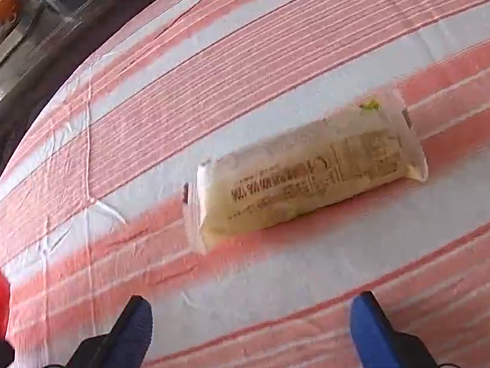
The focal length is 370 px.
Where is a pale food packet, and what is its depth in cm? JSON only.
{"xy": [308, 178], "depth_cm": 13.4}
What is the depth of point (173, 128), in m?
0.215
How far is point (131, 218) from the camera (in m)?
0.198
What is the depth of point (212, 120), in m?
0.201
